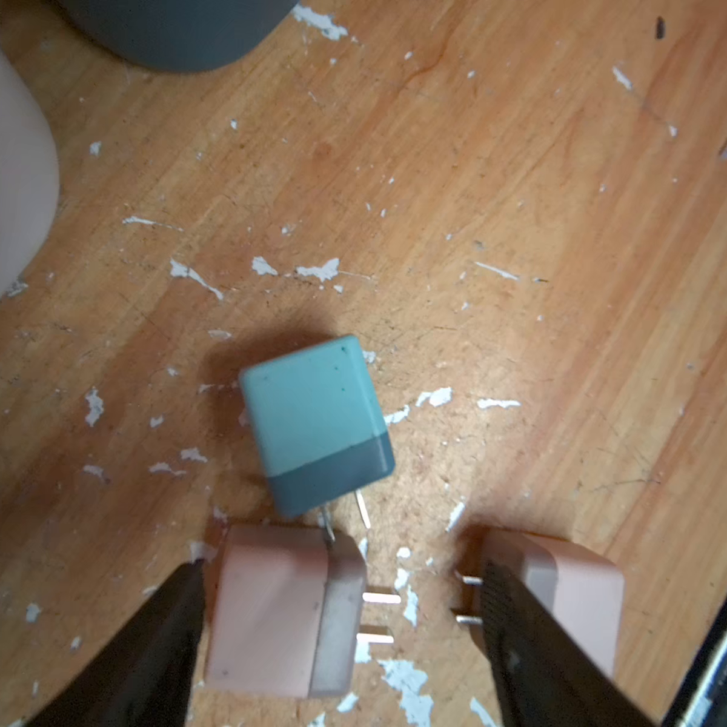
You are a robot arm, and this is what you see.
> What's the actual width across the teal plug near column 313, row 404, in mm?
Something like 39 millimetres.
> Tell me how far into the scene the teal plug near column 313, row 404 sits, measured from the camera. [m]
Depth: 0.125 metres.
